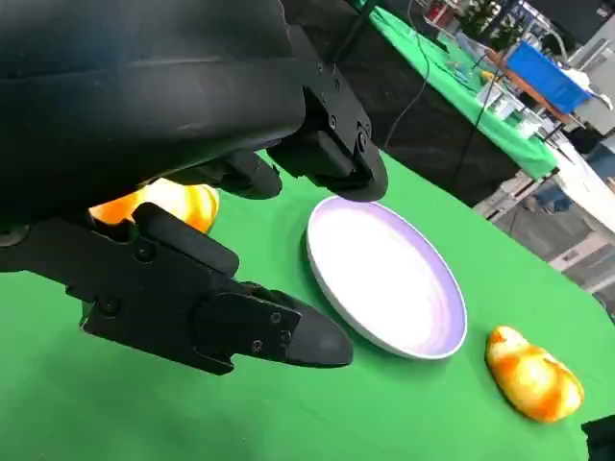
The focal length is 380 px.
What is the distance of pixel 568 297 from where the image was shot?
646 mm

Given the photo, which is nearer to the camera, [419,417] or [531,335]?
[419,417]

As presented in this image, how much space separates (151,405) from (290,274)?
0.157 m

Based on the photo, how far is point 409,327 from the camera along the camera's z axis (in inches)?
14.50

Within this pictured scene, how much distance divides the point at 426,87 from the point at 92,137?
3.358ft

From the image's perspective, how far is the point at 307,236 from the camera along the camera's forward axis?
34.5 centimetres

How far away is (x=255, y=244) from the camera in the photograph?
339 mm

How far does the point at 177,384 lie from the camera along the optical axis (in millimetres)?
227

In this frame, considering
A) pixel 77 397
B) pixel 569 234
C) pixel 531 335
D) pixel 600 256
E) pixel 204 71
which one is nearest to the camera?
pixel 204 71

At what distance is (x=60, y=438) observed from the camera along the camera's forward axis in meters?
0.181

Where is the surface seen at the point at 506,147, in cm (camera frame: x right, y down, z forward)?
(51.9, -22.7, 100.5)

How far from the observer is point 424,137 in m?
1.041

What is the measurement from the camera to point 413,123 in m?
1.021

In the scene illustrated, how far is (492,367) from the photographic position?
390mm

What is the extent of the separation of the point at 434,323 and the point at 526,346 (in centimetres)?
10.2

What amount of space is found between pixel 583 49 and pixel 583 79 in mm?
596

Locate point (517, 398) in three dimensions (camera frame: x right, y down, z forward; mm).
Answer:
(199, 162, 364)

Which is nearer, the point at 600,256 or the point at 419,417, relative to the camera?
the point at 419,417

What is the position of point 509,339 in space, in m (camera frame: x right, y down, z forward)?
(0.209, 0.114, 0.398)

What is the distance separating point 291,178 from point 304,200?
3.4 centimetres

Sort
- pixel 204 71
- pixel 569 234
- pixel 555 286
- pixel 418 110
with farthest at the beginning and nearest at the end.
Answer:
pixel 569 234 > pixel 418 110 > pixel 555 286 > pixel 204 71

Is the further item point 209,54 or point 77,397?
point 77,397

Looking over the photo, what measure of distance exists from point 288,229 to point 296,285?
0.068 metres
